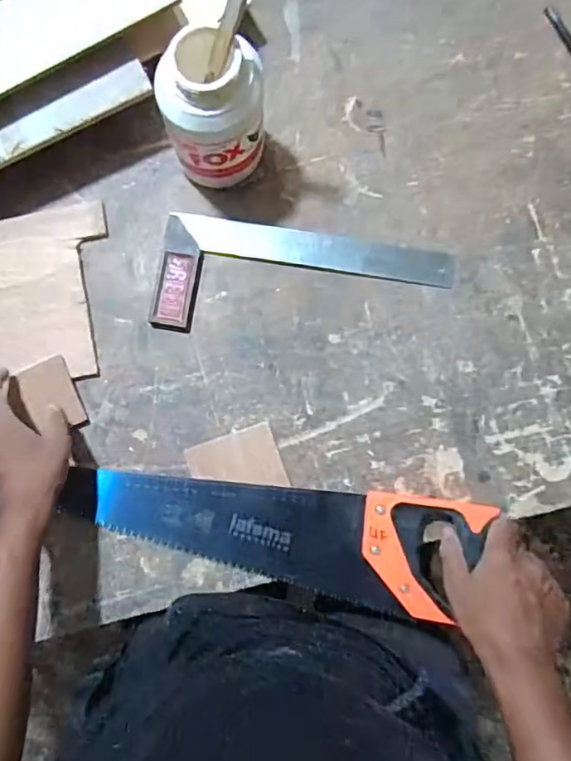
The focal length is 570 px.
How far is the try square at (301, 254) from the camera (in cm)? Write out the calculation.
Opposite edges: (163, 244), (451, 286)
Physical span ≈ 30.6 cm
Span in the image = √((451 − 163)² + (286 − 244)²) = 291 px
Depth = focal length × physical span / span in the image = 570 × 30.6 / 291 = 59.9 cm
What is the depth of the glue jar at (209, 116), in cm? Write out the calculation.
Opposite edges: (210, 24), (210, 188)
Physical span ≈ 15.9 cm
Span in the image = 188 − 24 = 164 px
Depth = focal length × physical span / span in the image = 570 × 15.9 / 164 = 55.3 cm
